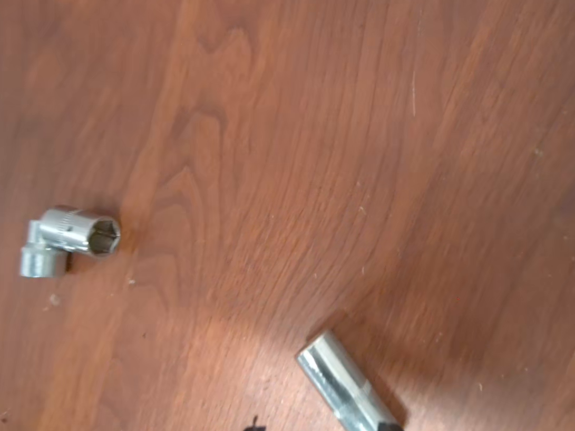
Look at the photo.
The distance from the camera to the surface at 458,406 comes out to 11.7 cm.
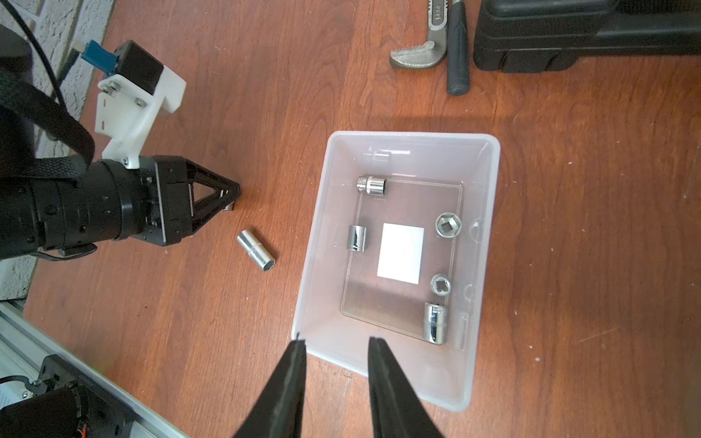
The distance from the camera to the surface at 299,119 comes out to 28.6 cm.
